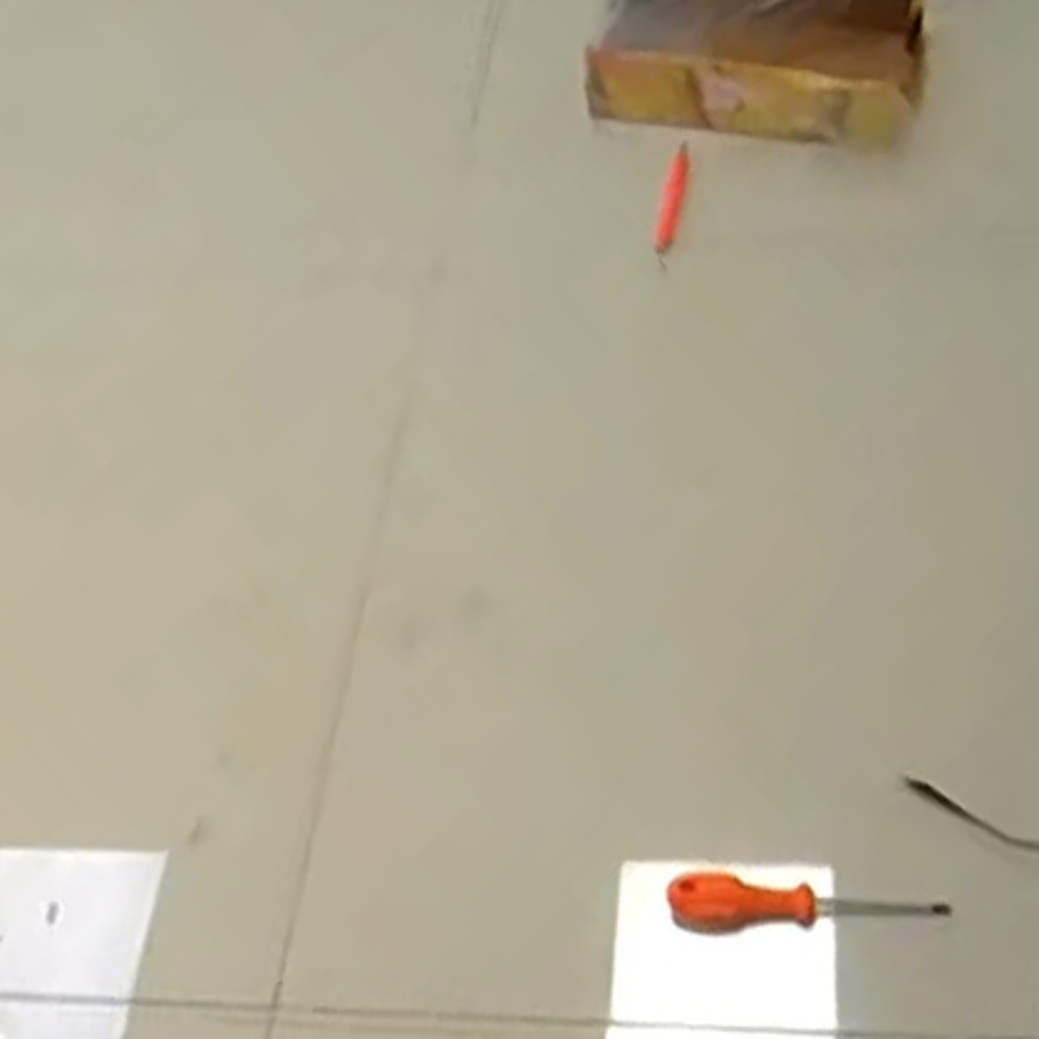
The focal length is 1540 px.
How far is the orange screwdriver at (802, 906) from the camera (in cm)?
113.8
